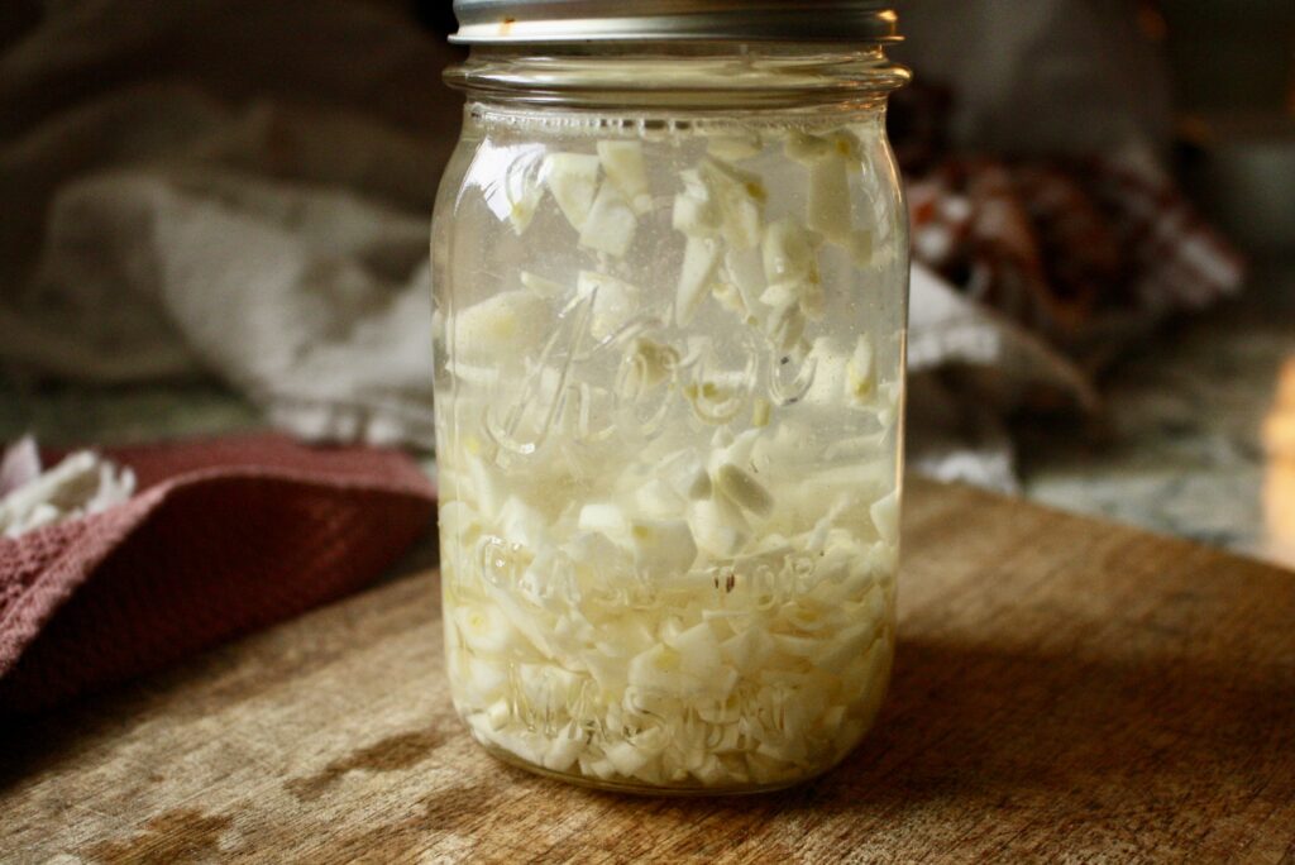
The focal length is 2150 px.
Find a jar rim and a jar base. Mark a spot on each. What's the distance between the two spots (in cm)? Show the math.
Jar rim: at (682, 77), depth ≈ 41.6 cm
Jar base: at (645, 787), depth ≈ 44.6 cm
Difference in the image plane ≈ 14.2 cm
Depth difference = 44.6 - 41.6 = 3.0 cm
Distance = √(difference in the image plane² + depth difference²) = √(14.2² + 3.0²) = 14.5 cm
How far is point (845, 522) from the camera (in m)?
0.45
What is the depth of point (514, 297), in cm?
43.7
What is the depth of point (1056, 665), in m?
0.51
